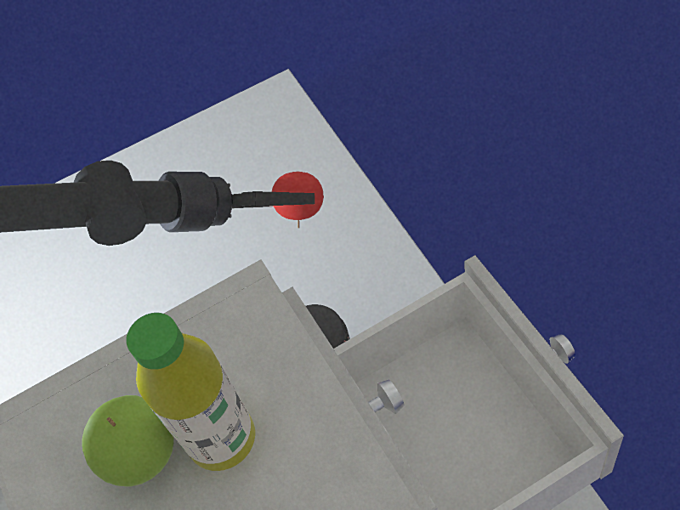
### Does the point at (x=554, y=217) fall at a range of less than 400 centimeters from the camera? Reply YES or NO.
YES

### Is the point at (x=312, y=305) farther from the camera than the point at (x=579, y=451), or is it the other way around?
The point at (x=312, y=305) is farther.

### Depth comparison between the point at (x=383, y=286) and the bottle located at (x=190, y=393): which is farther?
The point at (x=383, y=286), I'd say.

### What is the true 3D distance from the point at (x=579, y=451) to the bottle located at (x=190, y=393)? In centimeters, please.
40.4 centimeters or so.

